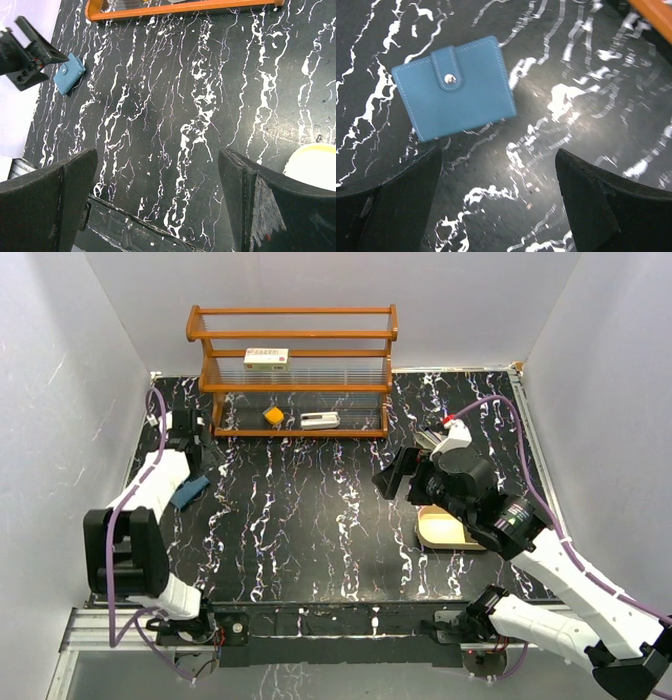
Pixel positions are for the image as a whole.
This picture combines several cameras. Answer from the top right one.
Teleop check — nudging the hand 17 cm forward, would it still be short of the card holder seen at [453, 86]? Reply YES or NO. -> NO
how far is the card holder seen at [453, 86] off the gripper centerline, left or right (centimeters)? Round it. -> 4 to the left
